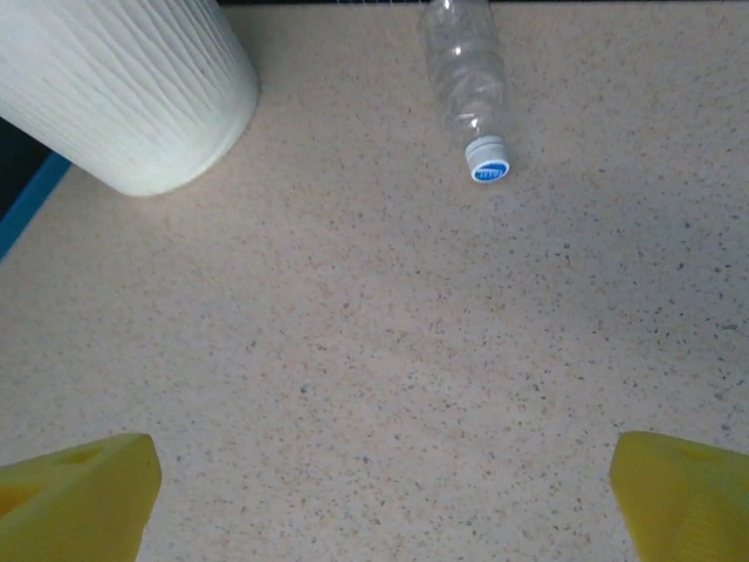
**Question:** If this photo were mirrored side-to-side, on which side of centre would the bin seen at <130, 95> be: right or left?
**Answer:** Right

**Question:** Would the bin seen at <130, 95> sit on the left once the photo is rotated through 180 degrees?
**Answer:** No

